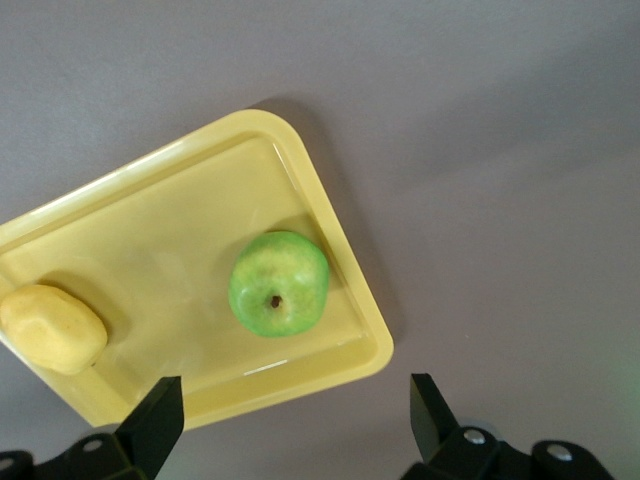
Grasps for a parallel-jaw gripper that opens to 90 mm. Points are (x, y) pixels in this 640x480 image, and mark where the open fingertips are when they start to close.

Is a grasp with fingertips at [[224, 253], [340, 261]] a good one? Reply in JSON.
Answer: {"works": true}

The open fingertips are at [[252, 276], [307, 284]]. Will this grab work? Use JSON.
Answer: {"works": false, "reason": "too_narrow"}

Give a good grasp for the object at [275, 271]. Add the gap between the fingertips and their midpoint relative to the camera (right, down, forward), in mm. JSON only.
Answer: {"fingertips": [[223, 270], [336, 290]], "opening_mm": 90, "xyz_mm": [-33, 31, 305]}

